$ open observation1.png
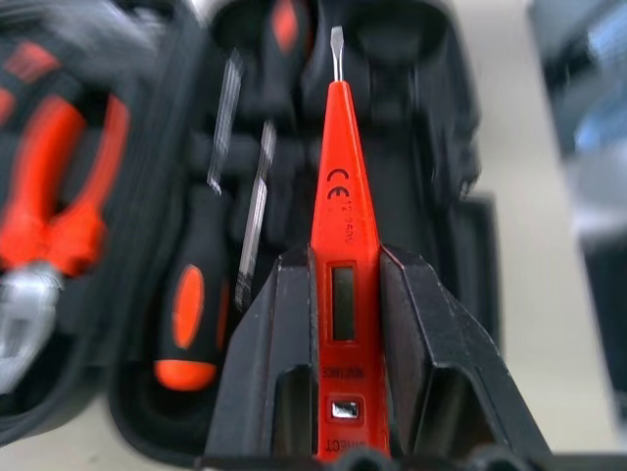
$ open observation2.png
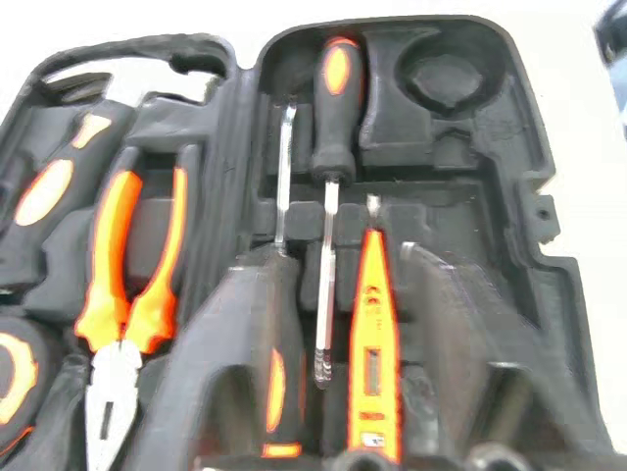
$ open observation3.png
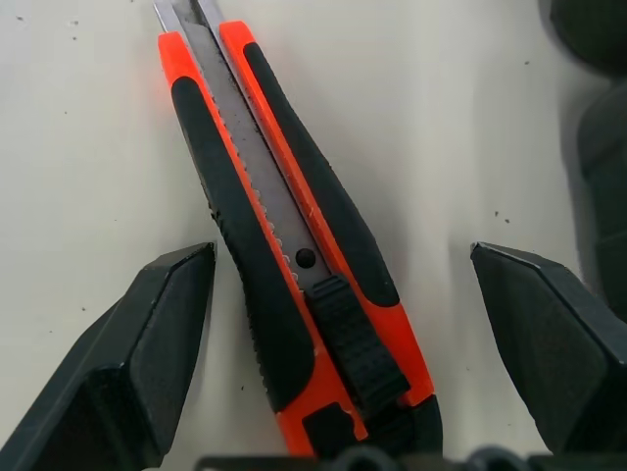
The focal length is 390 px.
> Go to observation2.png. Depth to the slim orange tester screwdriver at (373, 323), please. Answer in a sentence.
Relative to the camera, the slim orange tester screwdriver at (373, 323) sits at a depth of 0.154 meters.
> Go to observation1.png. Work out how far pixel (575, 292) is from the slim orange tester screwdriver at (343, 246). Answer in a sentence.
The distance of pixel (575, 292) from the slim orange tester screwdriver at (343, 246) is about 0.138 meters.
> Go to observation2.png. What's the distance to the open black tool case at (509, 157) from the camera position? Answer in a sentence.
The estimated depth of the open black tool case at (509, 157) from the camera is 0.174 meters.
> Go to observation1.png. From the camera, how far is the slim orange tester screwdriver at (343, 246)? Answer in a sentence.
The slim orange tester screwdriver at (343, 246) sits 0.088 meters from the camera.
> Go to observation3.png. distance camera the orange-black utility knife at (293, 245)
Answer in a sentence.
The photo places the orange-black utility knife at (293, 245) at a depth of 0.093 meters.
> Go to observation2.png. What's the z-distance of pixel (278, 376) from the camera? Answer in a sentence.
Relative to the camera, pixel (278, 376) sits at a depth of 0.147 meters.
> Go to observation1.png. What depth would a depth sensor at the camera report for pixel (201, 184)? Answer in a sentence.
Along the camera's viewing axis, pixel (201, 184) is 0.174 meters out.
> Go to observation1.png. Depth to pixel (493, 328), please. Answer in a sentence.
The z-distance from the camera to pixel (493, 328) is 0.138 meters.
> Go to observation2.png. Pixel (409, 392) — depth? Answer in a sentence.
The camera sees pixel (409, 392) at a depth of 0.147 meters.
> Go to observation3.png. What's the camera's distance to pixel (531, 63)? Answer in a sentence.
From where the picture was taken, pixel (531, 63) is about 0.141 meters away.
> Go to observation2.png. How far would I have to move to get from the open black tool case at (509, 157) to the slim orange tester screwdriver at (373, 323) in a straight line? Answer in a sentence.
The distance from the open black tool case at (509, 157) to the slim orange tester screwdriver at (373, 323) is 0.098 meters.
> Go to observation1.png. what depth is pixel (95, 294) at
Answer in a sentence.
The depth of pixel (95, 294) is 0.148 meters.
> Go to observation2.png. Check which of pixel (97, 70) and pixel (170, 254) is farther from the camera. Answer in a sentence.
Of pixel (97, 70) and pixel (170, 254), the camera is farther from pixel (97, 70).
